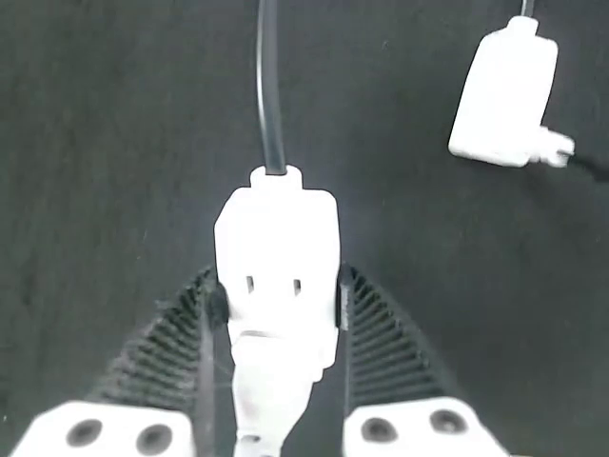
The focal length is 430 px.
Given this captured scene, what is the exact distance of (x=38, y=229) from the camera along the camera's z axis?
7.60 inches

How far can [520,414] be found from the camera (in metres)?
0.229

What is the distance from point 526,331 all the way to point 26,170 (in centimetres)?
24.6

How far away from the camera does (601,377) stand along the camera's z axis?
0.227 m

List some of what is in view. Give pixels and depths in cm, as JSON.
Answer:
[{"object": "socket", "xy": [276, 233], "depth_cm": 12.2}]

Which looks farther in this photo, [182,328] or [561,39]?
[561,39]

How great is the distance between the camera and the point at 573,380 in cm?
22.6

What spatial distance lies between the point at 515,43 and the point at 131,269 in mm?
189

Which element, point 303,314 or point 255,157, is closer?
point 303,314

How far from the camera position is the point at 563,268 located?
211 mm

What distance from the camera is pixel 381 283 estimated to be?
0.684ft

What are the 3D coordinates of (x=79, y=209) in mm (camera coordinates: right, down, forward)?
(-97, -6, 192)

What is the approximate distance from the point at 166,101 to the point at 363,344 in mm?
137

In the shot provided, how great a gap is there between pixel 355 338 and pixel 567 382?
18.8 cm

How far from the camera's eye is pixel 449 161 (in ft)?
0.645

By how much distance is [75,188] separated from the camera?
19.0 cm

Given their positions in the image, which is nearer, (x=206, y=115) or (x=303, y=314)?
(x=303, y=314)

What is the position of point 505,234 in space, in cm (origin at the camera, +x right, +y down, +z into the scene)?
(9.8, 0.6, 20.6)
